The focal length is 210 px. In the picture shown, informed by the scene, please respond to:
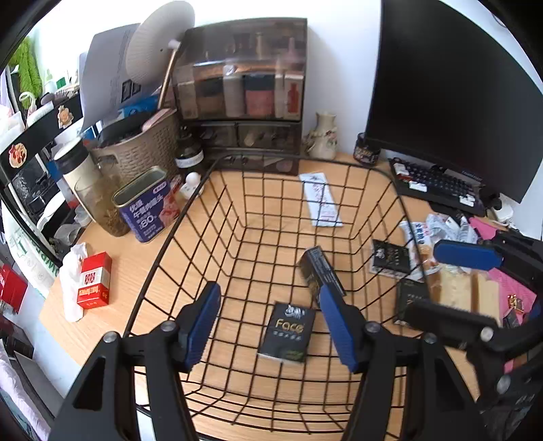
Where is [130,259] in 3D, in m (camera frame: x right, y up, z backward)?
(-0.224, -0.046, -0.281)

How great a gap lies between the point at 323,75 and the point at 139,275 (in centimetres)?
52.5

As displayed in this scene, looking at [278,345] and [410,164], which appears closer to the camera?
[278,345]

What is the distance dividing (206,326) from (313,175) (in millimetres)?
372

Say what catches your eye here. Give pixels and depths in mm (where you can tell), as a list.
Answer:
- white sachet [321, 200]
- drawer organiser [244, 95]: 302 mm
- blue tin [148, 207]: 273 mm
- monitor [458, 85]
- black wire basket [204, 176]
- keyboard [438, 183]: 367 mm

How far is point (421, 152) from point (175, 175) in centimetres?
49.1

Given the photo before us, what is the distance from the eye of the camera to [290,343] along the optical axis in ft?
0.61

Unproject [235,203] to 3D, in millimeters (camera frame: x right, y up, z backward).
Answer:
(-59, 48, -361)

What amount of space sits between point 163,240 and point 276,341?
23.4 centimetres

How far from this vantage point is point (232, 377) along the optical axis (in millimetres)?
182

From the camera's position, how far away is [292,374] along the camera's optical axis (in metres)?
0.18

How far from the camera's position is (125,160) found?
281mm

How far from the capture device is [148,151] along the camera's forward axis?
0.30m

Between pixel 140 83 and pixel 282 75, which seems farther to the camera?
pixel 140 83

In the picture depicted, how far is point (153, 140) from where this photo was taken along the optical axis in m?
0.30

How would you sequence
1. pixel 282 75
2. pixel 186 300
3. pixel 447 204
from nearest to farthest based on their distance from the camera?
pixel 186 300
pixel 282 75
pixel 447 204

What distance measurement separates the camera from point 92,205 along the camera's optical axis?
25.1 centimetres

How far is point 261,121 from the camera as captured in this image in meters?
0.34
